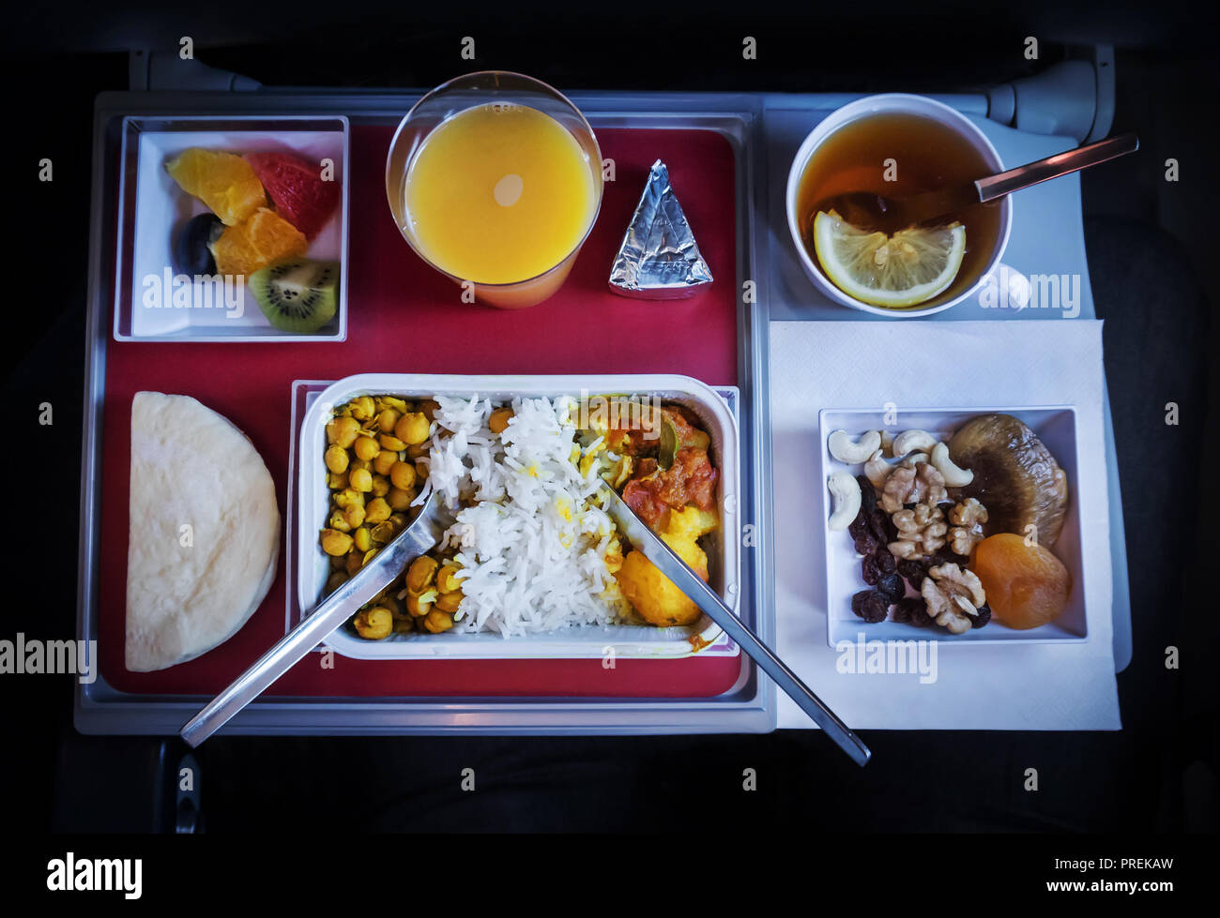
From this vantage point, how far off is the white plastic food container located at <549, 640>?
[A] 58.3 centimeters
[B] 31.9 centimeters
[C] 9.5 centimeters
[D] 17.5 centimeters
B
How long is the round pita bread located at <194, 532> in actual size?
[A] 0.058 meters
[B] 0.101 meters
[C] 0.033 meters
B
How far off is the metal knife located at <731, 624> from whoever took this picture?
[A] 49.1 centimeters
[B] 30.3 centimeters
B
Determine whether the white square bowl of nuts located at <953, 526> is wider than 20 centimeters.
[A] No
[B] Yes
A
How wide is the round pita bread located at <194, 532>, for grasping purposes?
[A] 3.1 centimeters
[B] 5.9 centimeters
B
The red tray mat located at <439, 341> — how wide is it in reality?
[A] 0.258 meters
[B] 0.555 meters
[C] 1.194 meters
A
